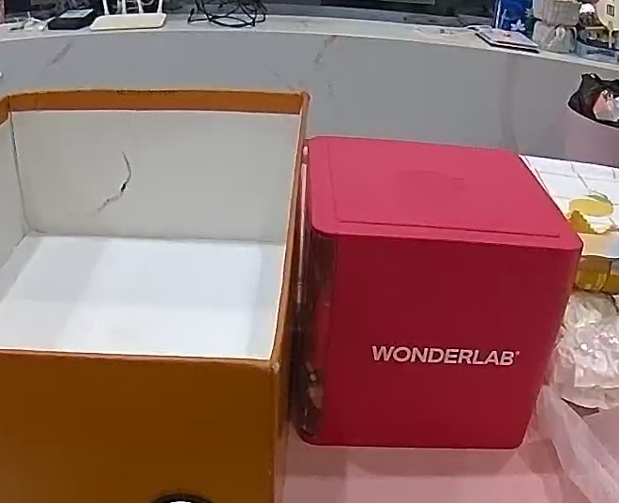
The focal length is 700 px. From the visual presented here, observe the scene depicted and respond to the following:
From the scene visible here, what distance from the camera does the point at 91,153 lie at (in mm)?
460

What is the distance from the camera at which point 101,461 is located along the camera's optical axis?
21.6cm

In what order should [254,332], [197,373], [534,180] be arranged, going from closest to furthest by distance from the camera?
[197,373] < [534,180] < [254,332]

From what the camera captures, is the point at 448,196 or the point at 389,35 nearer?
the point at 448,196

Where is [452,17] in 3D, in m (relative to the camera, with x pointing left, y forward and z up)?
(-0.408, 1.925, 0.683)

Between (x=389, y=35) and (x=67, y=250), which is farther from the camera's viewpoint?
(x=389, y=35)

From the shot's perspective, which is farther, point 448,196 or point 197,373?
point 448,196

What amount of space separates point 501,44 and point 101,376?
1753 millimetres

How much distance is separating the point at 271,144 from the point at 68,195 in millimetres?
147

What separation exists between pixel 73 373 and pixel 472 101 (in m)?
1.694

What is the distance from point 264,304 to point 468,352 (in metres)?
0.155

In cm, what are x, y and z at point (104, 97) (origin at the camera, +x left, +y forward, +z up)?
(13.3, 44.4, 10.5)

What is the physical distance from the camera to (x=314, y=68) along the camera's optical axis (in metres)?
1.722

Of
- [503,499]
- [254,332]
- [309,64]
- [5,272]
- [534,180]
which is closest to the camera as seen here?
[503,499]

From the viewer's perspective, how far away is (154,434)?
209mm

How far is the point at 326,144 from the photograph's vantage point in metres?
0.358

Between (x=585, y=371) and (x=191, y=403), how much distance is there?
0.707 feet

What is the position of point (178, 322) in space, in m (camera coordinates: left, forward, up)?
(0.076, 0.401, -0.040)

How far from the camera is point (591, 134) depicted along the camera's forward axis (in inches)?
57.79

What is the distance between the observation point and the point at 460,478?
1.021ft

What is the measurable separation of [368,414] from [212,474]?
0.379ft

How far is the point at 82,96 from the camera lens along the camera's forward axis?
445 millimetres

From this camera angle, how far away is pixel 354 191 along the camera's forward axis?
30.7 centimetres
